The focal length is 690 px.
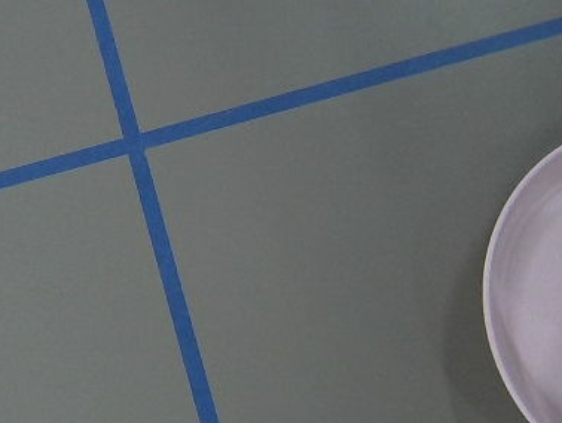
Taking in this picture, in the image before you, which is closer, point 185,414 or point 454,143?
point 185,414

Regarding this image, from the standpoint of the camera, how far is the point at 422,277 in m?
0.398

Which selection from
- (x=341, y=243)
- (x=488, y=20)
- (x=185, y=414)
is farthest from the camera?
(x=488, y=20)

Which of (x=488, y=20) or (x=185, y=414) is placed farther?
(x=488, y=20)

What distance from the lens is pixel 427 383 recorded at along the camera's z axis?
0.386m

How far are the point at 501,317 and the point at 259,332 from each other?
0.132 m

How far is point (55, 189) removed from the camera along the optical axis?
390 mm

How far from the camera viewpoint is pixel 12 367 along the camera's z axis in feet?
1.209

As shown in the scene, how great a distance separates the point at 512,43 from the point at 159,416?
298mm

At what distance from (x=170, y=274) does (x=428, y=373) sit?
6.04 inches

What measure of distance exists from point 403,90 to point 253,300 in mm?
152

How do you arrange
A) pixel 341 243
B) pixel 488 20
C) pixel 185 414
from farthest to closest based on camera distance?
pixel 488 20
pixel 341 243
pixel 185 414

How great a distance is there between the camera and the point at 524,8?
0.435m

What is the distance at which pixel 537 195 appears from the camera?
395 millimetres

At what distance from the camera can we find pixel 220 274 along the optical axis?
389 mm

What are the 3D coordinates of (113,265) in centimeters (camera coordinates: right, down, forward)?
(-9.5, 3.1, 38.4)

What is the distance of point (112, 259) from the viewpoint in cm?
38.5

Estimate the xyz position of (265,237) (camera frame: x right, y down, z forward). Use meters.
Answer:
(-0.009, 0.015, 0.395)

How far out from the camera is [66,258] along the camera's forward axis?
38.3cm

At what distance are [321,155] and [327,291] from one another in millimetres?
79

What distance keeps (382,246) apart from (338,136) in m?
0.069

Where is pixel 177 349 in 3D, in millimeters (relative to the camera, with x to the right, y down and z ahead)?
(-57, 77, 378)

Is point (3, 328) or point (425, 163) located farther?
point (425, 163)
